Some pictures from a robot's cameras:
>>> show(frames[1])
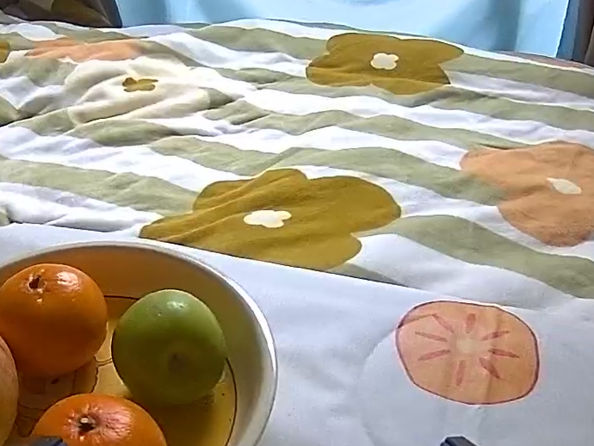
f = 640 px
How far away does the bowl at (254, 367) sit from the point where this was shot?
29.2 centimeters.
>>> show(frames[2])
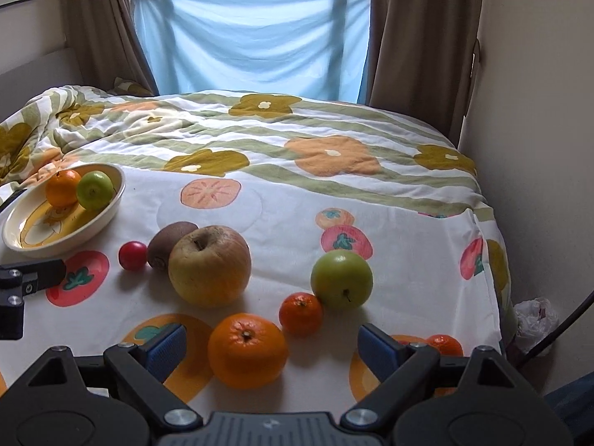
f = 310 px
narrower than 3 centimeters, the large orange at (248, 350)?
No.
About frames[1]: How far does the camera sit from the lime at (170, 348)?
27.8 centimeters.
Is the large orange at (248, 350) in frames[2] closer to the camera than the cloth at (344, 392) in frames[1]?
Yes.
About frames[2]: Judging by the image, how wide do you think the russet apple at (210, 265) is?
7.1 centimeters.
